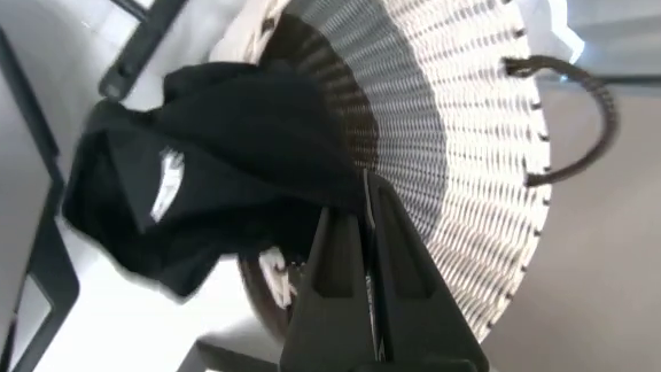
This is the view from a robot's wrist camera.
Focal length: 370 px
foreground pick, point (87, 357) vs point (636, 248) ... point (87, 357)
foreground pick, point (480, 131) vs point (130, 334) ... point (480, 131)
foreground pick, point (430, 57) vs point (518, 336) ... point (430, 57)
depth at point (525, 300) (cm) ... 89.7
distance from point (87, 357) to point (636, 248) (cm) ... 108.5
